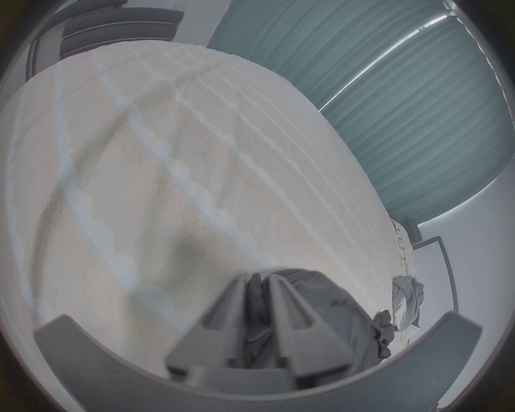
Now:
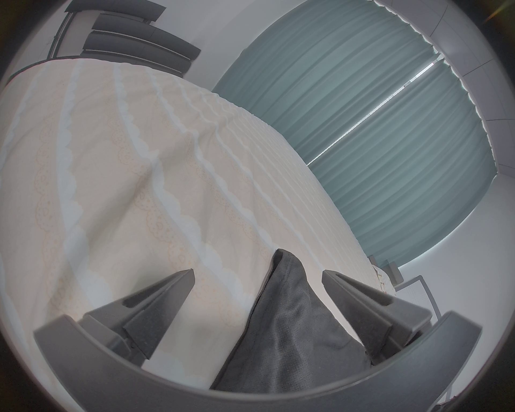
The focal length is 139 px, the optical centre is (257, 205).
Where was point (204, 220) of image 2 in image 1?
[176, 143]
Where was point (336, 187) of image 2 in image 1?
[353, 134]
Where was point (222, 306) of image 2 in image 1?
[186, 215]
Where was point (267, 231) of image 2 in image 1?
[251, 156]
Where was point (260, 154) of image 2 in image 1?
[252, 93]
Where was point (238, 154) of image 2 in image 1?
[223, 92]
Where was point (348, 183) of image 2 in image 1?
[366, 129]
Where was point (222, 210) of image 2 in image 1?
[198, 135]
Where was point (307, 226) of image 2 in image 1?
[308, 160]
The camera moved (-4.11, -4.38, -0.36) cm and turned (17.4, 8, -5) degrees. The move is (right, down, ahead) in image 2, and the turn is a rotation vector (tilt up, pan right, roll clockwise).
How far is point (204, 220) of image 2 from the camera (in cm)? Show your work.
Same point in image 1: (176, 143)
Lens distortion: too large to triangulate
Depth: about 12.0 cm
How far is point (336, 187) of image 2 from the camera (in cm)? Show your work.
Same point in image 1: (353, 134)
Lens distortion: too large to triangulate
Depth: about 129.9 cm
